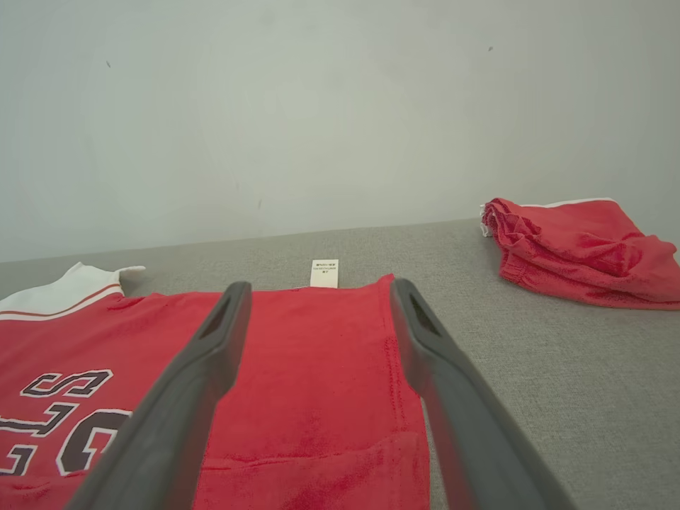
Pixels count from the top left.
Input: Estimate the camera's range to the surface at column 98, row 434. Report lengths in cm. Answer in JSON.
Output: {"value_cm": 20.7}
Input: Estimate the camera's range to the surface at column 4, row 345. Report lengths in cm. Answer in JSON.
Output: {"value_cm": 29.1}
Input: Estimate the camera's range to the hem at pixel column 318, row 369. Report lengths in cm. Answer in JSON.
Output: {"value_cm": 24.4}
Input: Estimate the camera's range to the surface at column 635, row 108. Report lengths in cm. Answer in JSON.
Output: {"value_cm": 57.0}
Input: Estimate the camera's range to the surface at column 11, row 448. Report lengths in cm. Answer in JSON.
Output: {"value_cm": 20.4}
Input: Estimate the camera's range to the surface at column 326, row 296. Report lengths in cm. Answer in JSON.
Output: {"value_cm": 32.0}
